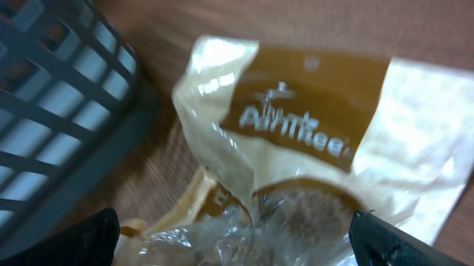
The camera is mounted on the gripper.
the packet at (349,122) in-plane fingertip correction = Right by 2.2 inches and up by 1.1 inches.
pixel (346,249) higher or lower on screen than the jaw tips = Lower.
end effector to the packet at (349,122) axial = 1.4 inches.
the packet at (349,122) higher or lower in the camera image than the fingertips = Higher.
